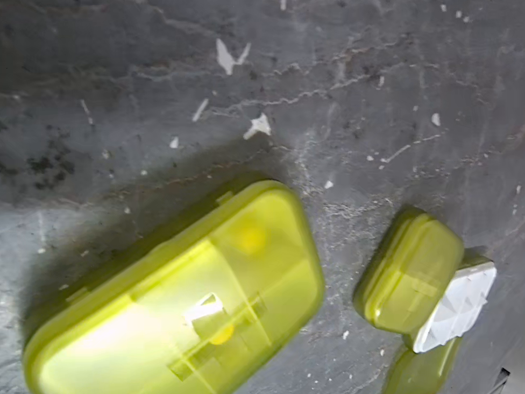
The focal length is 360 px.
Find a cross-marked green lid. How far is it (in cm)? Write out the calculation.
Position in the image: (414, 263)
Edge pixels: (378, 328), (439, 222)
Apparent size = √((439 - 378)² + (328 - 222)²) = 122 px
Physical size ≈ 6.6 cm
Distance = focal length × physical size / apparent size = 360 × 6.6 / 122 = 19.5 cm
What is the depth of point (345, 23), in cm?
13.6
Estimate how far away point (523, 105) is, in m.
0.255
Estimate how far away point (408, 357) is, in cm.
28.9
